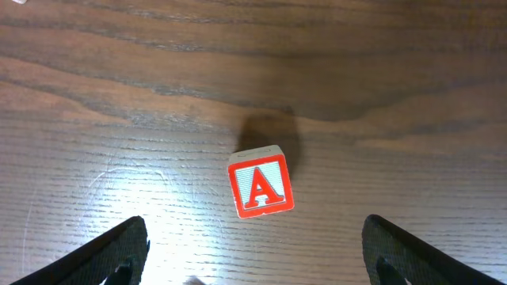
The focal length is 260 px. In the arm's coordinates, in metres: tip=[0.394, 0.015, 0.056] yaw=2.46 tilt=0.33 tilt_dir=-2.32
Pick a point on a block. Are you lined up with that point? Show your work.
Block: at (257, 165)
Going straight down, the gripper lands at: (249, 203)
Offset right in the image ≈ 0.004 m
Offset up in the image ≈ 0.019 m
Image right, in the arm's axes = (cos(yaw), sin(yaw)) = (cos(2.46), sin(2.46)) = (-0.777, 0.630)
Image up, in the arm's axes = (-sin(yaw), cos(yaw)) = (-0.630, -0.777)
Move = offset right × image right + offset up × image up = 0.004 × (-0.777, 0.630) + 0.019 × (-0.630, -0.777) = (-0.015, -0.012) m
Goal = tip + move = (0.394, 0.015) + (-0.015, -0.012) = (0.379, 0.003) m
Length of the move = √((-0.015)² + (-0.012)²) = 0.019 m
Lined up (within 0.02 m)? 0.019 < 0.02, so yes
